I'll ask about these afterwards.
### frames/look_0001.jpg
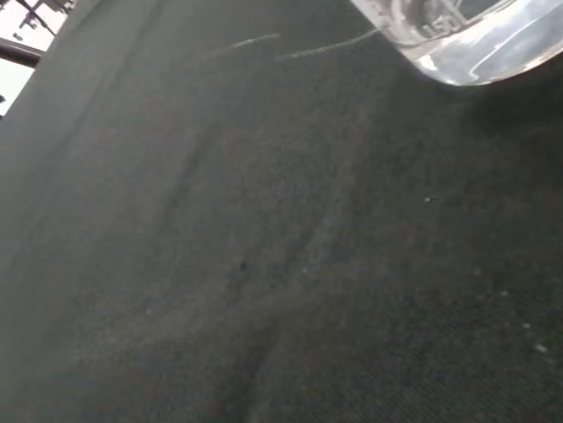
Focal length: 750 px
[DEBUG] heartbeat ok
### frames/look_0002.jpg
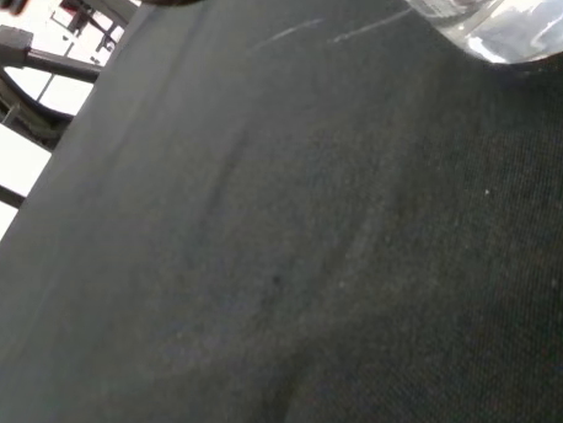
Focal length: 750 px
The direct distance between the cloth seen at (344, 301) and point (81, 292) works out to 7.5in.
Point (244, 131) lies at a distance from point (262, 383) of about 4.7in.
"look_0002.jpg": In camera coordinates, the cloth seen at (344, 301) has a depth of 5.8in.
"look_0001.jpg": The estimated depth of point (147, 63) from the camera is 15.7in.
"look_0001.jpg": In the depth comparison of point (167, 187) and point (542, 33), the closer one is point (542, 33).
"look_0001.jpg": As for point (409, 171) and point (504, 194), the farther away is point (409, 171).
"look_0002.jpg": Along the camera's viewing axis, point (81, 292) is 12.3in out.
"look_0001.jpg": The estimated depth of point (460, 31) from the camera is 6.0in.
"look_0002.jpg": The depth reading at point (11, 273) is 18.9in.
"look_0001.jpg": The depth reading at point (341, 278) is 6.5in.
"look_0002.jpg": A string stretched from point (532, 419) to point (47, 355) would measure 9.6in.
